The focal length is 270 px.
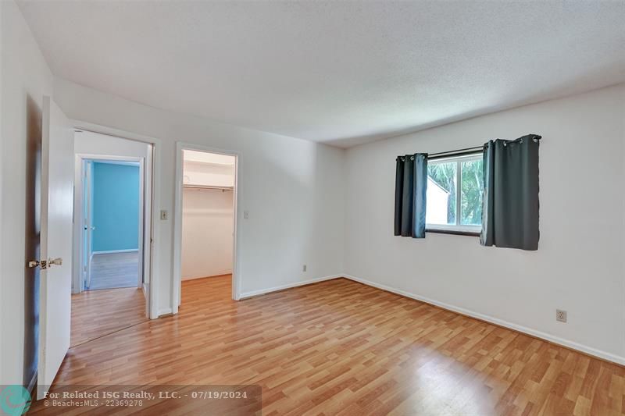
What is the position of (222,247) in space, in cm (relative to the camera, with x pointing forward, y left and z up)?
(504, 171, -74)

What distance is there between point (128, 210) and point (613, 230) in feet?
30.9

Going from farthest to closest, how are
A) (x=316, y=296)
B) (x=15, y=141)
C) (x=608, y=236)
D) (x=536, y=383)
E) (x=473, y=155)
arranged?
(x=316, y=296) → (x=473, y=155) → (x=608, y=236) → (x=536, y=383) → (x=15, y=141)

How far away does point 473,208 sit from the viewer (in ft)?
11.0

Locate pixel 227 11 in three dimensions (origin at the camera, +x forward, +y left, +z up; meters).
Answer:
(1.52, 0.48, 1.13)

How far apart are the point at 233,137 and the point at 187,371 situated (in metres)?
2.77

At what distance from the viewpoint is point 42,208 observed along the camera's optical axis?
1674 mm

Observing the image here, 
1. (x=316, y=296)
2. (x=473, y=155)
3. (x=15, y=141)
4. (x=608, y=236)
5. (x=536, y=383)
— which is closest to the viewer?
(x=15, y=141)

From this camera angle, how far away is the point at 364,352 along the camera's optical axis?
94.9 inches

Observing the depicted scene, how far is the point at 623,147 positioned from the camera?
2.28 meters

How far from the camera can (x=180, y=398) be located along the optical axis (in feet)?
5.86

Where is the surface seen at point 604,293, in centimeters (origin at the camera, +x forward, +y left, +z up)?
(238, -261, -76)

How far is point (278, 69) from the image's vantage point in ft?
7.12

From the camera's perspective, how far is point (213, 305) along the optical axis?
3.49 m

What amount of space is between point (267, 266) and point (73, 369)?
91.3 inches

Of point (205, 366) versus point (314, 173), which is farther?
point (314, 173)

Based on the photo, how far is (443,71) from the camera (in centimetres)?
214

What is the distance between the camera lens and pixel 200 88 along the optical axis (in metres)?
2.54

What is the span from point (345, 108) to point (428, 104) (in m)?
0.88

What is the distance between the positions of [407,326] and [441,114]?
2.47 metres

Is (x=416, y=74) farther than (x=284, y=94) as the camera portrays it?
No

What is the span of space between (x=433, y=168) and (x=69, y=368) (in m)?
4.43

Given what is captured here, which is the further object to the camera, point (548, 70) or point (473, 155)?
point (473, 155)
